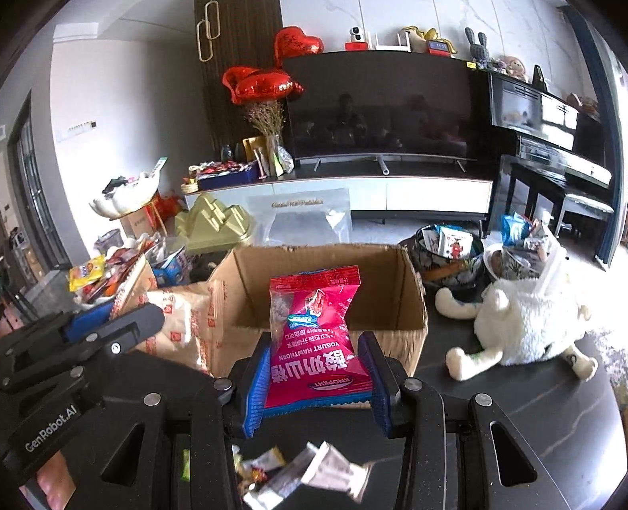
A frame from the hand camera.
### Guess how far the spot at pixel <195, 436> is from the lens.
That's 0.047m.

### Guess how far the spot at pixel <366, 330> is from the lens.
That's 0.365m.

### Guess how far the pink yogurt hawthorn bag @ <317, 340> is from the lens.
That's 0.093m.

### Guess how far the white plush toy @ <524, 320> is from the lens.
That's 0.228m.

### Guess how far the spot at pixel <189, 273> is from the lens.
That's 0.419m.

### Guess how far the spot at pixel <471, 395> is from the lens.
That's 0.241m.

